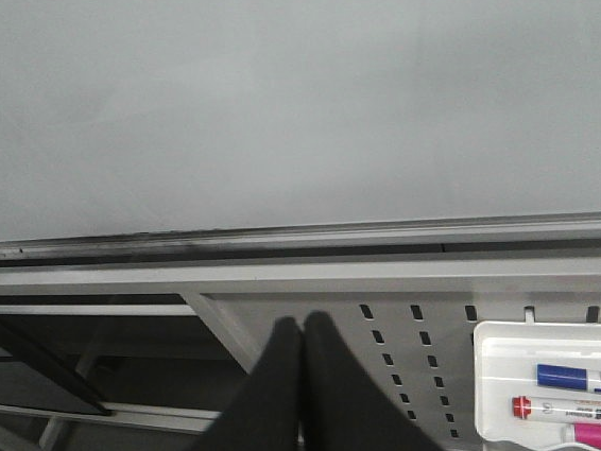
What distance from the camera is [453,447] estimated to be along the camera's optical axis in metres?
0.61

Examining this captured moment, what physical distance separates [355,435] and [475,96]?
7.81 inches

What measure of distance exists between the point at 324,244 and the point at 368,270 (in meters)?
0.04

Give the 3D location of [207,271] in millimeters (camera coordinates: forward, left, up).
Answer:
(408, 72, -36)

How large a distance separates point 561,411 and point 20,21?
1.275 ft

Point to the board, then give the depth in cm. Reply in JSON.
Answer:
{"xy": [281, 87], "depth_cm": 25.0}

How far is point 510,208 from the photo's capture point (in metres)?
0.28

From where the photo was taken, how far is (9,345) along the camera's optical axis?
62.9cm

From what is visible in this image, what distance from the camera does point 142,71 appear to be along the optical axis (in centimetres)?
26.1

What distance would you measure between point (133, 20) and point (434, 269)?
23.0 centimetres

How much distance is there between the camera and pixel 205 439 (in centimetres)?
6.9

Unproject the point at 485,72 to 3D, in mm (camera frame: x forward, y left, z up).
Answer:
(223, -80, 66)

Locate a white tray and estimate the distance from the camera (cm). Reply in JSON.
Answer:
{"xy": [493, 395], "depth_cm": 36.7}

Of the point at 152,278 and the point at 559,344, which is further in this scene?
the point at 152,278

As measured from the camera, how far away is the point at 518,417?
35.7cm

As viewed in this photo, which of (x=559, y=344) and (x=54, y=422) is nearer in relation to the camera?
(x=559, y=344)

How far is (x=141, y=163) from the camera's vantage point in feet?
1.04

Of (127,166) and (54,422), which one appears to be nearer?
(127,166)

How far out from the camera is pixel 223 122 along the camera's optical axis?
0.28 meters
